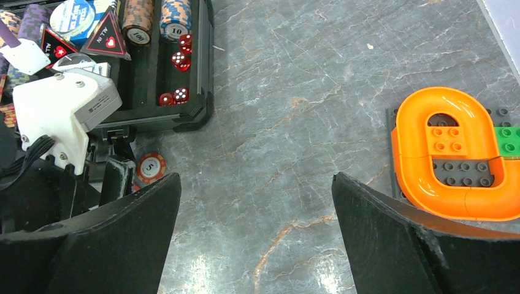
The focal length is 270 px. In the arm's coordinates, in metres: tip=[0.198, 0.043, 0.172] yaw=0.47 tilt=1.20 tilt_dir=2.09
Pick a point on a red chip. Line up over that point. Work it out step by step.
Red chip: at (152, 162)
Spot straight below the gripper: (278, 205)
Error right in the image ~ -0.163 m
Error up in the image ~ 0.057 m
Image right, in the arm's axes = (cos(yaw), sin(yaw)) = (cos(0.47), sin(0.47)) = (0.892, 0.453)
Image up, in the arm's axes = (-sin(yaw), cos(yaw)) = (-0.453, 0.892)
Move = error right * image right + error up * image up = -0.163 * (0.892, 0.453) + 0.057 * (-0.453, 0.892) = (-0.171, -0.023) m
Target = tip + move = (0.198, 0.043) + (-0.171, -0.023) = (0.027, 0.020) m
Distance to move = sqrt((-0.171)**2 + (-0.023)**2) = 0.173 m
Lined up to begin with (within 0.02 m)? 0.173 >= 0.02, so no
